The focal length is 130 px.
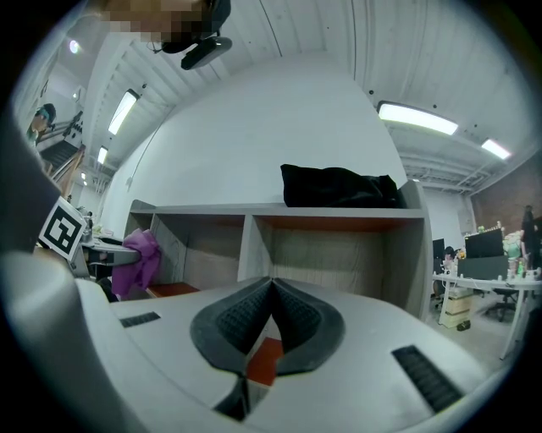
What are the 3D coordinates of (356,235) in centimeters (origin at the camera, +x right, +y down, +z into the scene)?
(18.4, 4.6, 24.6)

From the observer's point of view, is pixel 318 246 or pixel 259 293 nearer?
pixel 259 293

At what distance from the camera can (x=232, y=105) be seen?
58.8 centimetres

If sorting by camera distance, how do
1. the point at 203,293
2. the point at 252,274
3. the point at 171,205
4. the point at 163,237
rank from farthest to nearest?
the point at 171,205 > the point at 163,237 > the point at 252,274 > the point at 203,293

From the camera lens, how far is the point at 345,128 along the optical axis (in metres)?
0.331

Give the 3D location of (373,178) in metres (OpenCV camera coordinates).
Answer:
(0.180, -0.064, 0.190)

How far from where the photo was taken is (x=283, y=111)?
43.8cm

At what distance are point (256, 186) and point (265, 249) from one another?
0.661ft

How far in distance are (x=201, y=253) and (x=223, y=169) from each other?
0.977ft

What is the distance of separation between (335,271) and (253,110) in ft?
2.304

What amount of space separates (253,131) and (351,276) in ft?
1.843

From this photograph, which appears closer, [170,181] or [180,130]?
[170,181]

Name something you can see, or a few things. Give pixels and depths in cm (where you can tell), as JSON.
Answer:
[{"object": "cloth", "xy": [141, 260]}, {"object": "black bag", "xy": [339, 186], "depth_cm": 20.4}]

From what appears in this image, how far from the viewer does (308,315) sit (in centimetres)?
6.1

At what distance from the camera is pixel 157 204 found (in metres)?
0.538

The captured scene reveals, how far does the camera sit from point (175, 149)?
650 millimetres

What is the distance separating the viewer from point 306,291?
0.079 metres

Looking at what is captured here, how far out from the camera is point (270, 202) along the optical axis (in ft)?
1.109
